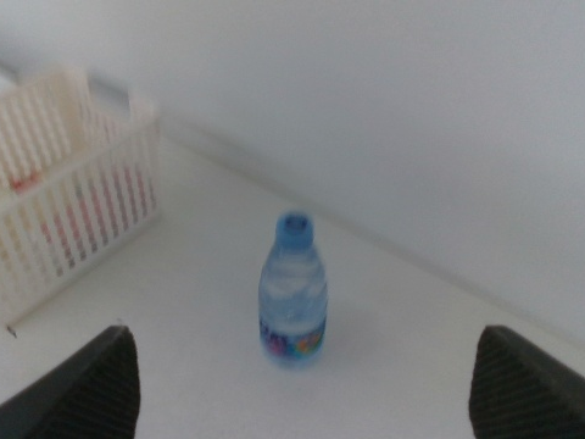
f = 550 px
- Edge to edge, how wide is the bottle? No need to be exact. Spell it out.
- sixty-one millimetres
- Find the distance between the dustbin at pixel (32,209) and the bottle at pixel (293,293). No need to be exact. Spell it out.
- two hundred sixty millimetres
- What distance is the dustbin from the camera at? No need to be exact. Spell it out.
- five hundred twenty-two millimetres
